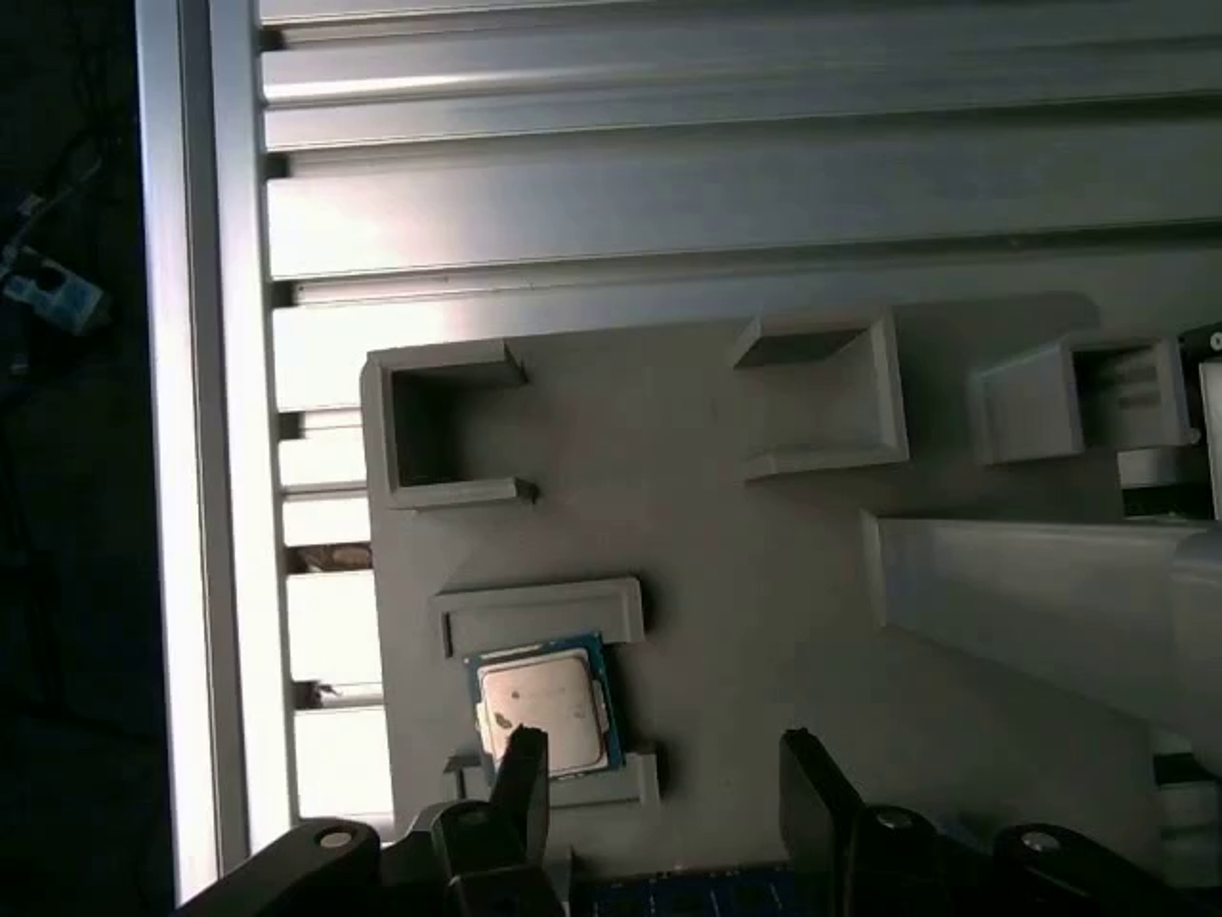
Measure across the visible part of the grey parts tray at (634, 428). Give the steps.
Real span ≈ 15.4 cm
Edge pixels: (736, 321), (777, 858)
Apparent span = √((777 - 736)² + (858 - 321)²) = 539 px
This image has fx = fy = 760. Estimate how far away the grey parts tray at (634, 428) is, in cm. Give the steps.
Depth = focal length × real span / apparent span = 760 × 15.4 / 539 = 21.7 cm
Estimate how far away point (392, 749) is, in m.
0.21
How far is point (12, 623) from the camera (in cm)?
103.3
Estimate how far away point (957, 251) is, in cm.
23.0
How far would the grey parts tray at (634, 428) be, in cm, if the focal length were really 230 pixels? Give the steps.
Depth = focal length × real span / apparent span = 230 × 15.4 / 539 = 6.6 cm
